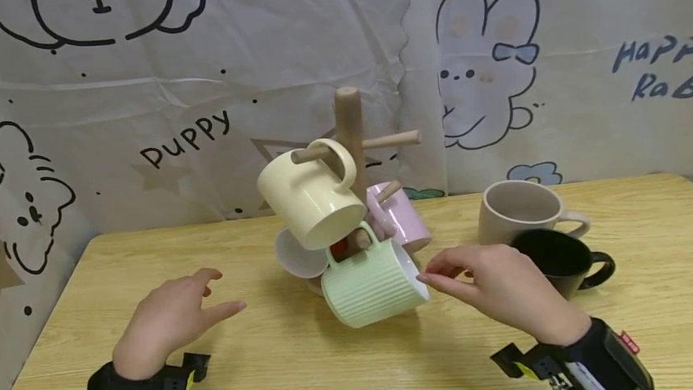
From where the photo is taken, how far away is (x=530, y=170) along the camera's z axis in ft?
2.314

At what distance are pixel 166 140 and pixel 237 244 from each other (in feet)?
0.700

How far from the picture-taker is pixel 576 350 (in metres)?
0.325

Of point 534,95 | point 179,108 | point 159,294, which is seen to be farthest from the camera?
point 534,95

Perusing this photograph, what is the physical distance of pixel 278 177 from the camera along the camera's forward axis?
41.1 cm

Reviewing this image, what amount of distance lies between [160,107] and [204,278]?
0.279 m

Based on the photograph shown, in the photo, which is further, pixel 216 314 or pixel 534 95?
pixel 534 95

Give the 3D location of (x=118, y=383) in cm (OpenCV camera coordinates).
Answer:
(-17.6, 16.3, 28.8)

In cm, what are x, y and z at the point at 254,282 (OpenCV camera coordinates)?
(-13.5, 14.4, 58.2)

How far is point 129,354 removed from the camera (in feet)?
0.990

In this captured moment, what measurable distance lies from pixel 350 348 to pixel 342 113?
1.028ft

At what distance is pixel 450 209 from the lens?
2.270ft

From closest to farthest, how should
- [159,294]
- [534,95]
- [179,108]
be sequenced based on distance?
1. [159,294]
2. [179,108]
3. [534,95]

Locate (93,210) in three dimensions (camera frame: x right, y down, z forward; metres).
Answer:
(-0.428, 0.029, 0.637)

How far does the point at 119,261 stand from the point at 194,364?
0.359 meters

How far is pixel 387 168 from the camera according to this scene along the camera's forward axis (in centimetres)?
66.3

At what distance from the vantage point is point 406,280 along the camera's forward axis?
43.4 centimetres

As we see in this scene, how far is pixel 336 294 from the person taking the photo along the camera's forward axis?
44.7 cm

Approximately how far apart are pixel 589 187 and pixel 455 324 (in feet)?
1.220

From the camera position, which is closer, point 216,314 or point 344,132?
point 216,314

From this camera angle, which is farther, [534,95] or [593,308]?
[534,95]

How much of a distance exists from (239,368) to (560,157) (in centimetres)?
59.4

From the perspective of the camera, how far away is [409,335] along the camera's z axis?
51.2 cm
